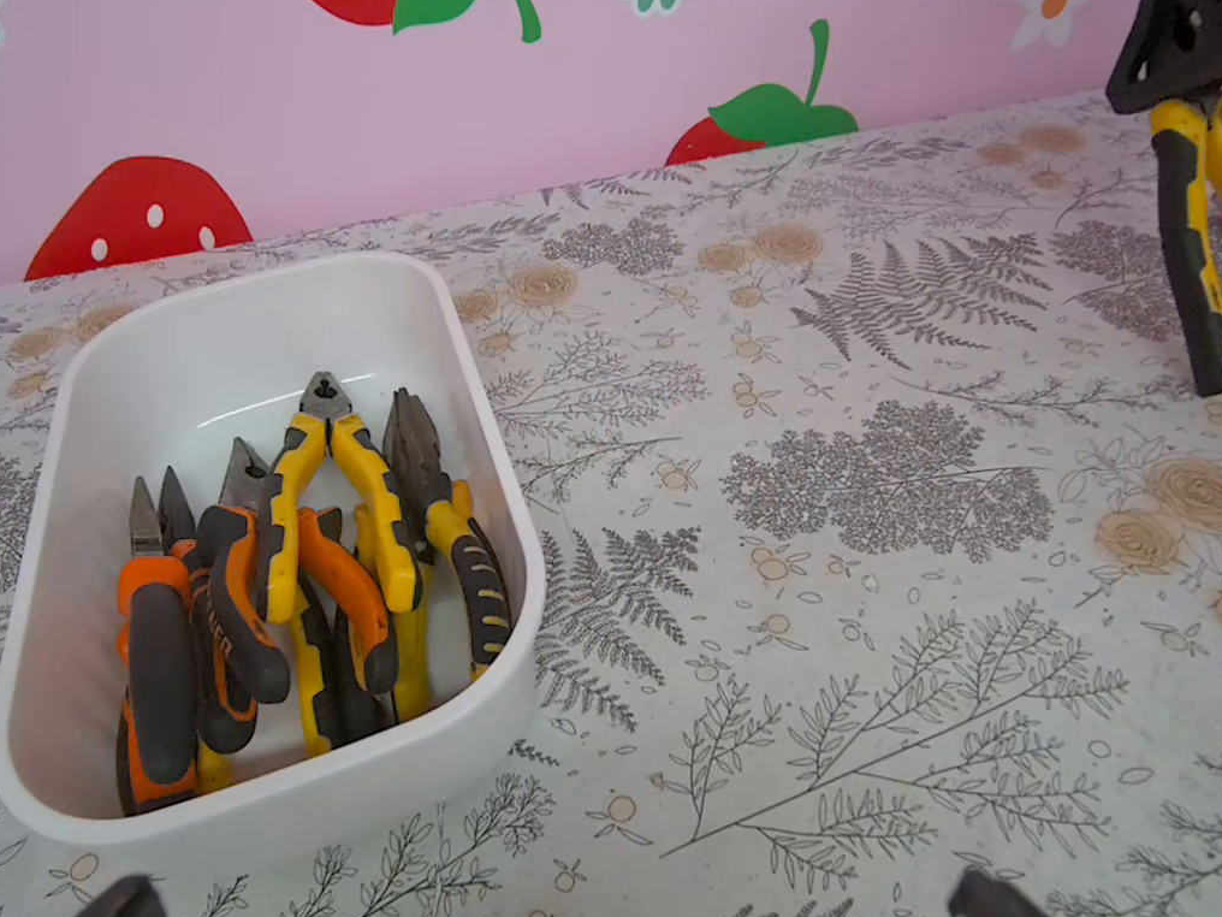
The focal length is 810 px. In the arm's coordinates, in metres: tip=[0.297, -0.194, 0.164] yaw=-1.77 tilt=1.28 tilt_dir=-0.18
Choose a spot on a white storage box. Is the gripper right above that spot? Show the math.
White storage box: at (257, 287)
Spot straight below the gripper: below the image
Gap right in the image ≈ -0.157 m
Gap up in the image ≈ 0.282 m
Image right, in the arm's axes = (cos(yaw), sin(yaw)) = (cos(-1.77), sin(-1.77)) = (-0.198, -0.980)
Image up, in the arm's axes = (-sin(yaw), cos(yaw)) = (0.980, -0.198)
Move = gap right × image right + gap up × image up = -0.157 × (-0.198, -0.980) + 0.282 × (0.980, -0.198) = (0.307, 0.098) m
Goal = tip + move = (0.297, -0.194) + (0.307, 0.098) = (0.604, -0.096) m
Length of the move = √(0.307² + 0.098²) = 0.322 m
Lined up (within 0.02 m)? 0.322 ≥ 0.02, so no
